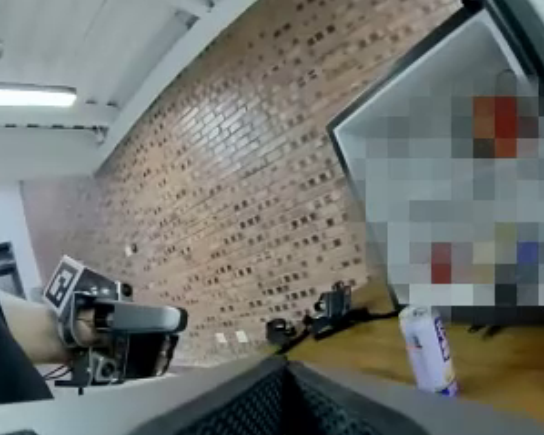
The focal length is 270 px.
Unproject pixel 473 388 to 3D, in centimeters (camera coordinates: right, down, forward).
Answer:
(28.0, 24.1, 29.2)

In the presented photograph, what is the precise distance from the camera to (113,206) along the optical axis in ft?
9.933

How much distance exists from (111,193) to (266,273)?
2.222m

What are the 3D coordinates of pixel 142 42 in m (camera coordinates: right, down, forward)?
(-1.170, -1.559, 2.130)

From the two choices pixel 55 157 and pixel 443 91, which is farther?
pixel 55 157

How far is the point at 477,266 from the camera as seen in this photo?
1.480 ft

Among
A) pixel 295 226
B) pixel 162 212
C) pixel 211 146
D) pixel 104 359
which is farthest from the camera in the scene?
pixel 162 212

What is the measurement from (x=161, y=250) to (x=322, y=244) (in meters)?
1.720

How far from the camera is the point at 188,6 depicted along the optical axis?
5.780 ft

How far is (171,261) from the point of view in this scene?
2584 mm

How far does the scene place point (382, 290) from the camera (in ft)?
2.743

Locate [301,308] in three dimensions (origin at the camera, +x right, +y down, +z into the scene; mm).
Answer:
(201, 640, 1869)

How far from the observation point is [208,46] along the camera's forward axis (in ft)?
6.249

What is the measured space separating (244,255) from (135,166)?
154.4 cm

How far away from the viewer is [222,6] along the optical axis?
1780 millimetres

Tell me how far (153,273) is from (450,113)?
294.8 cm

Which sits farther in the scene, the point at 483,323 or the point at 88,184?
the point at 88,184

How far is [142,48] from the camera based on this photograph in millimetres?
2191

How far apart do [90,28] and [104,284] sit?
2473 mm

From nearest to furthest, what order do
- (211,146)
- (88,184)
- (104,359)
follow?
(104,359)
(211,146)
(88,184)

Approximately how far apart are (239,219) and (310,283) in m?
0.690

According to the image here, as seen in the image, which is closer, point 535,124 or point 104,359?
point 104,359

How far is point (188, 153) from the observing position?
2197 millimetres
